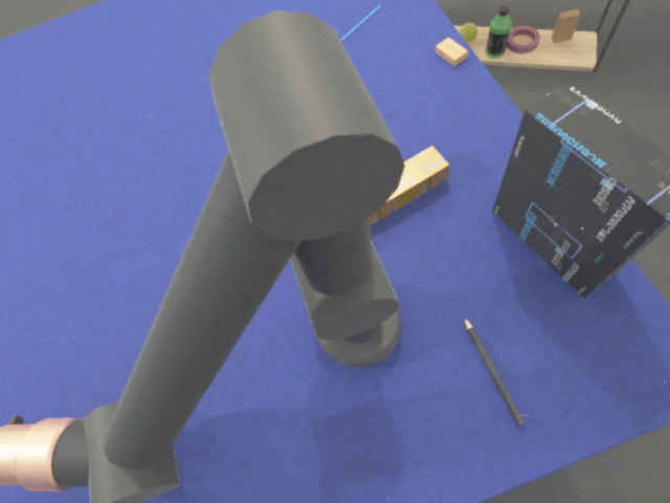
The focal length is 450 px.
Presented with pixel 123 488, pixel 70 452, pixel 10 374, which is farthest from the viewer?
pixel 10 374

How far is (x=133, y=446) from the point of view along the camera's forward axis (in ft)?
1.39

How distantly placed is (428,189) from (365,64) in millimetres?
294

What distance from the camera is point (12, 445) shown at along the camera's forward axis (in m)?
0.49

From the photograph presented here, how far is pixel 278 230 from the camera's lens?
0.25 m

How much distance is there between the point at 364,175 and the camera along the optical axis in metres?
0.24

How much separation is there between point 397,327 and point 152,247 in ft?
1.35

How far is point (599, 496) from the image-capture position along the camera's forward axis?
3.299ft

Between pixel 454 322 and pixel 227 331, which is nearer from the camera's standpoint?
pixel 227 331

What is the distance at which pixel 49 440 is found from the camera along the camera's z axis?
0.48 meters

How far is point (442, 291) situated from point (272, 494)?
1.092 feet

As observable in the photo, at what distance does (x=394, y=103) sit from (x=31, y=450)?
0.69 metres

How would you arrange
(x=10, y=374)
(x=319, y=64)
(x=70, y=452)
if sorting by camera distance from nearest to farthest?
(x=319, y=64), (x=70, y=452), (x=10, y=374)

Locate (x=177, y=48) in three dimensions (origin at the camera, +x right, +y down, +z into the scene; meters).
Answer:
(-0.320, -0.412, 0.915)

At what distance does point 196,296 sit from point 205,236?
4.7 cm

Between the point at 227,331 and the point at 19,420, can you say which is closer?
the point at 227,331

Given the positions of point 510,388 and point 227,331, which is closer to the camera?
point 227,331

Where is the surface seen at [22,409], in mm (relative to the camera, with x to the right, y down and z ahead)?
(-440, 222, 634)

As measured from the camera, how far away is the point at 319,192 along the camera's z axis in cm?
23.5

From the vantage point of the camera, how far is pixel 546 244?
584mm

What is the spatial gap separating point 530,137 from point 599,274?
182mm

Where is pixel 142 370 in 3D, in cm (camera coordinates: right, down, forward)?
(-15.9, 9.8, 37.2)

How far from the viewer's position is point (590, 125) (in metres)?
0.45
